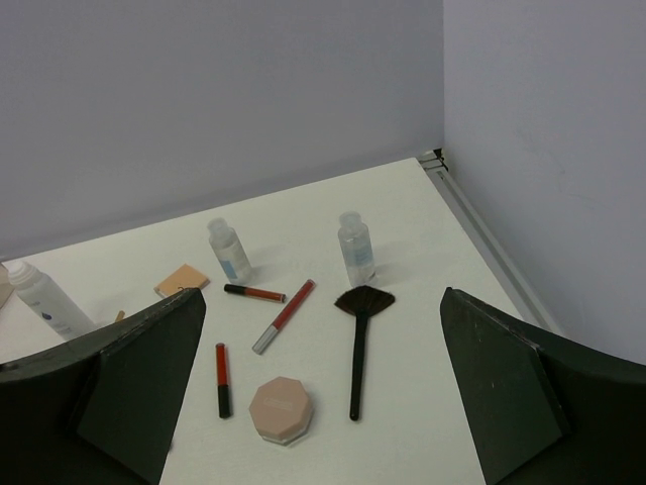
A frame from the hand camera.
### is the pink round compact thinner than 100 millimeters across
yes

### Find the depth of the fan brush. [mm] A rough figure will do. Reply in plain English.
Seen from the camera, the fan brush lies at a depth of 484 millimeters.

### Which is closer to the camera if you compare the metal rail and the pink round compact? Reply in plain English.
Of the metal rail and the pink round compact, the lower depth value goes to the pink round compact.

